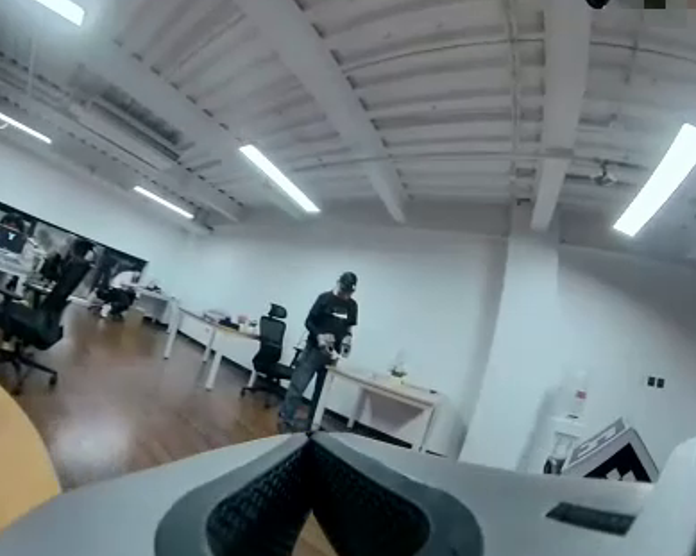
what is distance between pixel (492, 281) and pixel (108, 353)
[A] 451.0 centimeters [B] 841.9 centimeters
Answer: A
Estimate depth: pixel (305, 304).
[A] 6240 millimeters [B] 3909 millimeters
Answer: B
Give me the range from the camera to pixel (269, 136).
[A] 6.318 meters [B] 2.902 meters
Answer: B
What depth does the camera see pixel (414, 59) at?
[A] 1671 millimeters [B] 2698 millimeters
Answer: A
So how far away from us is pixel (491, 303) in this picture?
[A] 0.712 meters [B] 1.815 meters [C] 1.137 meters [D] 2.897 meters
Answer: D
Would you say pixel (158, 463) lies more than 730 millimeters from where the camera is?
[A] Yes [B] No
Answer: A
